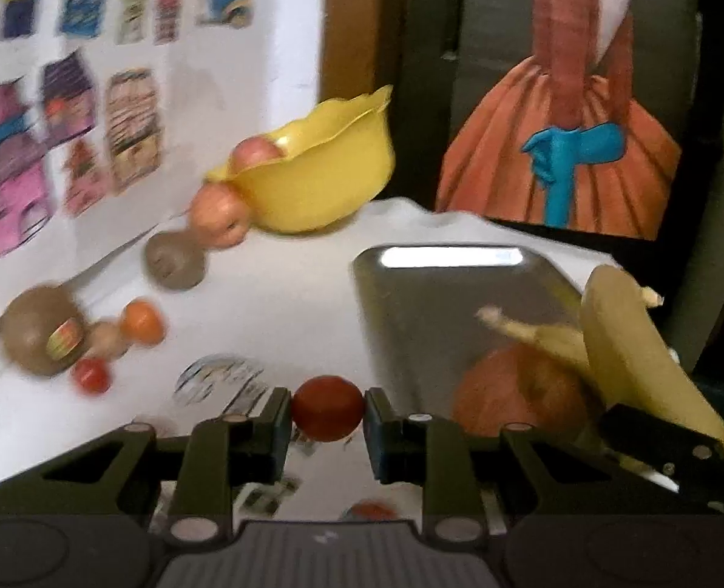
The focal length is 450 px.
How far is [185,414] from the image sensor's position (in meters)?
0.24

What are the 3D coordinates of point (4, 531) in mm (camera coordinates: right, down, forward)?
(-53, 37, 45)

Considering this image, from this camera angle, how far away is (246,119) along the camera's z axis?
0.54 metres

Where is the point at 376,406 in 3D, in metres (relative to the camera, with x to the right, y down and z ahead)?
(0.004, 0.031, 0.122)

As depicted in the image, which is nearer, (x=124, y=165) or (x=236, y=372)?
(x=236, y=372)

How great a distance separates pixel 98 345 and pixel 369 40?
1.695ft

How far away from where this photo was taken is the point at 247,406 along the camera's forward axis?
25.5cm

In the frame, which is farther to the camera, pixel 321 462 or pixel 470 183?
pixel 470 183

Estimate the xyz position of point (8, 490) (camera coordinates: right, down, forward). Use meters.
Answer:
(-0.061, 0.035, 0.055)

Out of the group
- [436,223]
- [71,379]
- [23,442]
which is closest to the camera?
[23,442]

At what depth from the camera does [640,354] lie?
14.9 centimetres

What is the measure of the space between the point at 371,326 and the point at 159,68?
0.30 m

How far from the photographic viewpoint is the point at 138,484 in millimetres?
74

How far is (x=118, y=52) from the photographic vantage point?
28.6 cm

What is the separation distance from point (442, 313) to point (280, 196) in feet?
0.63

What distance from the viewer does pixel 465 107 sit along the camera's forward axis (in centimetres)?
79.5

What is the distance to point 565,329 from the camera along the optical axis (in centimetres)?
27.3

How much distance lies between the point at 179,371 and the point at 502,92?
0.78 m

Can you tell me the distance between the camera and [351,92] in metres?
0.59

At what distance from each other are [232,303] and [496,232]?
1.187ft

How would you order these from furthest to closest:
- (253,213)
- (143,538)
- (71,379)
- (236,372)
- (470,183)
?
(470,183), (253,213), (236,372), (71,379), (143,538)
